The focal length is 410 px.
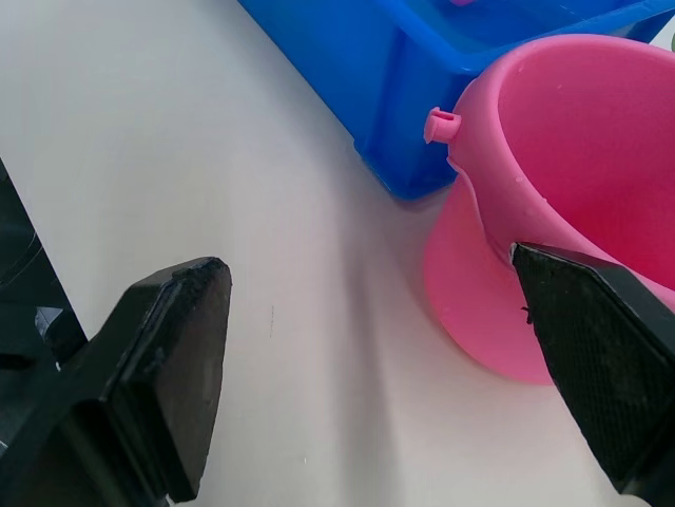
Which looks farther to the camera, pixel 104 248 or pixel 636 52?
pixel 104 248

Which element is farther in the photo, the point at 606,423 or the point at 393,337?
the point at 393,337

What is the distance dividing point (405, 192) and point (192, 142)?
0.121m

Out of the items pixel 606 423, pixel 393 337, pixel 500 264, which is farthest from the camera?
pixel 393 337

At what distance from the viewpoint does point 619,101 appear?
0.479 feet

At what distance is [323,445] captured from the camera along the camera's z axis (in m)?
0.157

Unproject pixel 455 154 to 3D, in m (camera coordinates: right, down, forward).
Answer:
(0.037, -0.030, 0.128)

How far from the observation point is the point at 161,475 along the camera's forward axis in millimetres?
63

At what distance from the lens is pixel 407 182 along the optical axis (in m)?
0.209

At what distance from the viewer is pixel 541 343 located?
0.087 metres

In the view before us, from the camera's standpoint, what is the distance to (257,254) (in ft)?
0.642

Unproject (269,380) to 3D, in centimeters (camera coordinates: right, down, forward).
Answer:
(-2.7, 5.3, 16.6)

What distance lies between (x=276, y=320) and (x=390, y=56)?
122 mm

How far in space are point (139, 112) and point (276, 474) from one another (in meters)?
0.205

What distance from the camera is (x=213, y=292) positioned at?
0.085 meters

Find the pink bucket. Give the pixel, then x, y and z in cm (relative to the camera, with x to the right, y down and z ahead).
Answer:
(547,210), at (5.2, -1.0, 10.2)

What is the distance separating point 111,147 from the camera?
22.1 cm

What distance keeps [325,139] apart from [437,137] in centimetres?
12.2
